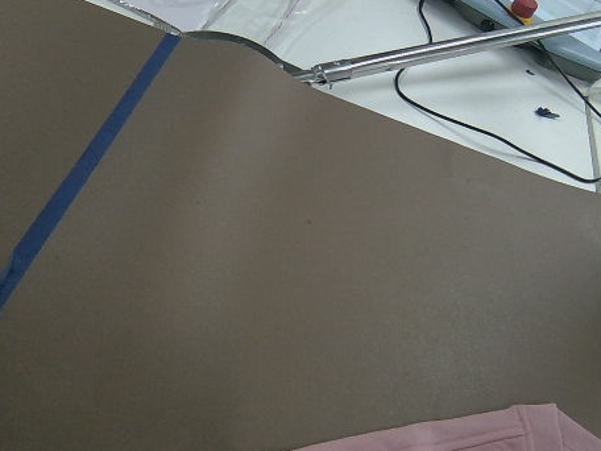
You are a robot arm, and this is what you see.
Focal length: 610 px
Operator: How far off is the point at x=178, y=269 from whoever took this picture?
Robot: Approx. 0.303 m.
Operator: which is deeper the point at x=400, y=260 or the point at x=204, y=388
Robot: The point at x=400, y=260.
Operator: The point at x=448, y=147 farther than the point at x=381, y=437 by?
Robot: Approx. 0.145 m.
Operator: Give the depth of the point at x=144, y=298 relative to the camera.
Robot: Approx. 0.288 m.
